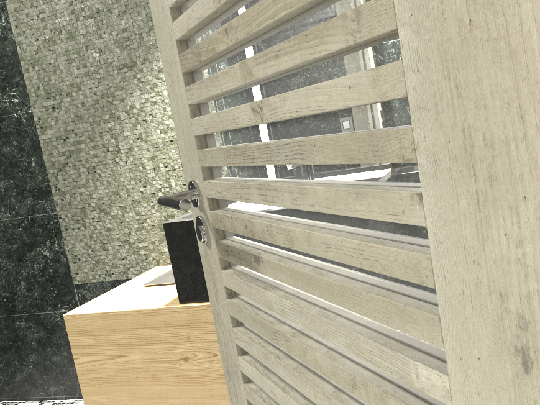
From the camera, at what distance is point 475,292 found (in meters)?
0.48

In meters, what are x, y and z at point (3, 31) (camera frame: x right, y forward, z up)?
(-1.36, 3.04, 0.89)

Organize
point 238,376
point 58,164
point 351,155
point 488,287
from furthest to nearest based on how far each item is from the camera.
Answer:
point 58,164
point 238,376
point 351,155
point 488,287

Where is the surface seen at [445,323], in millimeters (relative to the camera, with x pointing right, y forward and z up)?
(177, 534, -123)

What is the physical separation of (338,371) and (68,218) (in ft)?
8.57

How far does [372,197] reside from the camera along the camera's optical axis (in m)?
0.61

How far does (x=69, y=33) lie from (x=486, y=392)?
2.86 m

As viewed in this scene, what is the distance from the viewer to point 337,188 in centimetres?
67

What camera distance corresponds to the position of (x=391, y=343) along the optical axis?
66 centimetres

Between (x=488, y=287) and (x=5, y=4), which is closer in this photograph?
(x=488, y=287)

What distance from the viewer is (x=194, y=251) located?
6.98 ft

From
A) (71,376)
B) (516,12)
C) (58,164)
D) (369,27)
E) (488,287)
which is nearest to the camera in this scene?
(516,12)

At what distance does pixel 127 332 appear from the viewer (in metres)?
2.29

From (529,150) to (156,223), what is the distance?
2.64 meters

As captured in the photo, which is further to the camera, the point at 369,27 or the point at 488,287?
the point at 369,27

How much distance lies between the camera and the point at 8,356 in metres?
3.47

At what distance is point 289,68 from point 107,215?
2457 mm

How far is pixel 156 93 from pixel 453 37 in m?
2.46

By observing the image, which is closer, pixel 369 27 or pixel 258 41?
pixel 369 27

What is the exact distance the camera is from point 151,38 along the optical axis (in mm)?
2721

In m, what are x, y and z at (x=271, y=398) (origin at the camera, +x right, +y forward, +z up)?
(0.01, 1.15, -0.40)

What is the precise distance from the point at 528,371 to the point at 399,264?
0.18 metres

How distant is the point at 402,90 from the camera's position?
20.3 inches
